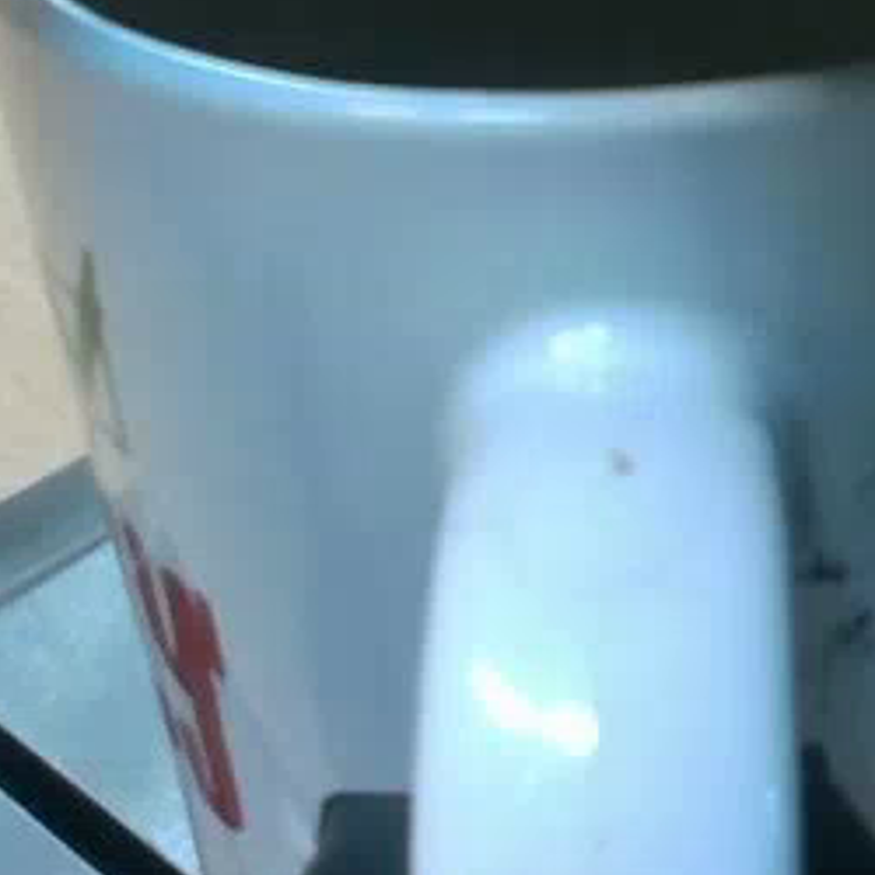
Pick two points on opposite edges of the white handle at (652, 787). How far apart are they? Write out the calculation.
Real size ≈ 1.6 cm
Opposite edges: (418, 787), (796, 787)
Apparent size = 796 - 418 = 378 px
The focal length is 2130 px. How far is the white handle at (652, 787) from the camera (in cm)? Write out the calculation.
Depth = focal length × real size / apparent size = 2130 × 1.6 / 378 = 9.0 cm
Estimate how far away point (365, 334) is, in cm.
12.1
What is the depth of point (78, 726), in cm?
20.2
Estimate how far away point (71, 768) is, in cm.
19.8
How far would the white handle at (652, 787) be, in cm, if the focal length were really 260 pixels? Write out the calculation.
Depth = focal length × real size / apparent size = 260 × 1.6 / 378 = 1.1 cm
